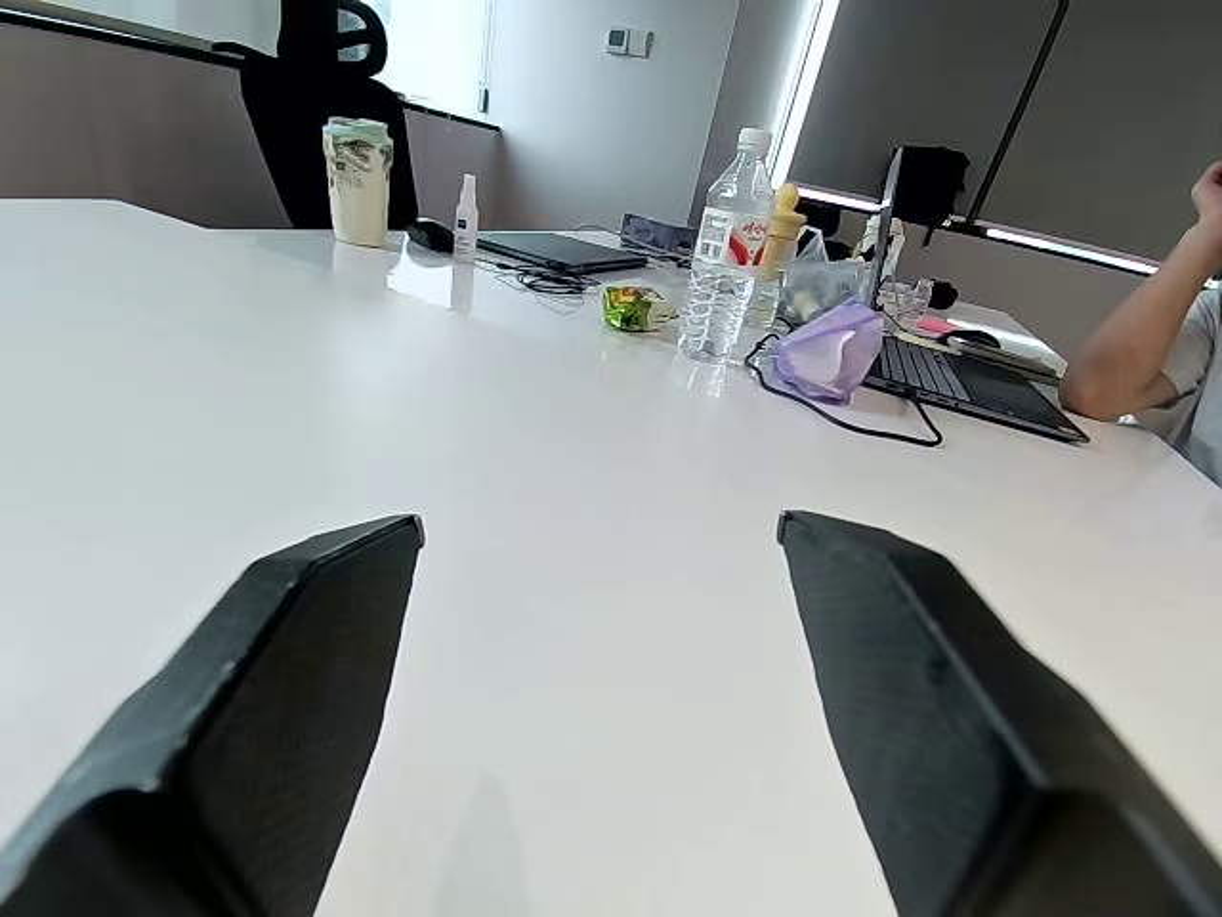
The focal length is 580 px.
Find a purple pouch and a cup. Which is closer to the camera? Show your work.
Purple pouch: at (825, 362), depth ≈ 57.8 cm
Cup: at (358, 148), depth ≈ 74.1 cm
Compare the depths: 57.8 < 74.1
Closer to the camera: purple pouch
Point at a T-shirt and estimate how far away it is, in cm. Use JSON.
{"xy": [1190, 425], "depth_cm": 72.2}
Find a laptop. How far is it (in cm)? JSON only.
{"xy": [969, 386], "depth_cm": 72.2}
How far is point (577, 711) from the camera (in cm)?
21.0
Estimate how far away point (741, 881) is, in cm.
16.9
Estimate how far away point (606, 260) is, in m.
0.992
